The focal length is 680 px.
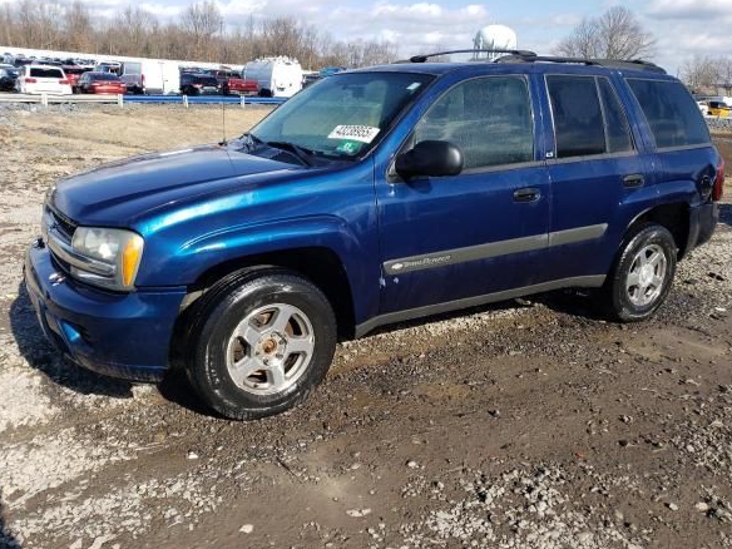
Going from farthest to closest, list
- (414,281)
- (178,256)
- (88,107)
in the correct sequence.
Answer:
(88,107) → (414,281) → (178,256)

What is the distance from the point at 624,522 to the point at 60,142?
17.6 m

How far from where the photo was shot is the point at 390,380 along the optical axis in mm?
4084

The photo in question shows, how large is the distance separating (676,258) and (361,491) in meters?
3.49

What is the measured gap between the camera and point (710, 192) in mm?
5328

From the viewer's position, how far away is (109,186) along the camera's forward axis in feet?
11.8

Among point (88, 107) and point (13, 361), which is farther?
point (88, 107)

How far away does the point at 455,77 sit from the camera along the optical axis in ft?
13.1

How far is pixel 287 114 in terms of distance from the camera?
4.62m

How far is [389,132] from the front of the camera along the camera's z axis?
12.2 ft

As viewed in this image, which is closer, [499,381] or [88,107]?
[499,381]

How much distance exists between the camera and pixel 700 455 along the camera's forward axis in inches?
132

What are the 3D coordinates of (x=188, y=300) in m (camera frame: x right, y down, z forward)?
(-0.87, 0.13, 3.33)

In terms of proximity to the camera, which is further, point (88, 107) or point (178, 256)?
point (88, 107)

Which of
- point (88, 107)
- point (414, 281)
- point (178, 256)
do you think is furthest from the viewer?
point (88, 107)

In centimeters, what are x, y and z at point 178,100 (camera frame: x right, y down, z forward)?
(-866, -802, 3118)

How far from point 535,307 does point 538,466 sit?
237 centimetres

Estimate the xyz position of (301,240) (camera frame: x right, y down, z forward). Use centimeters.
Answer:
(-32, -17, 339)

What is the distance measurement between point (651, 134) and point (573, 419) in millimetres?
2367

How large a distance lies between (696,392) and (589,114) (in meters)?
1.92

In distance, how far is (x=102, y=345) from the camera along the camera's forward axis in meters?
3.18

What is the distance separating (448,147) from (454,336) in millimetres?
1672

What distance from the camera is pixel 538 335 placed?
16.0 feet
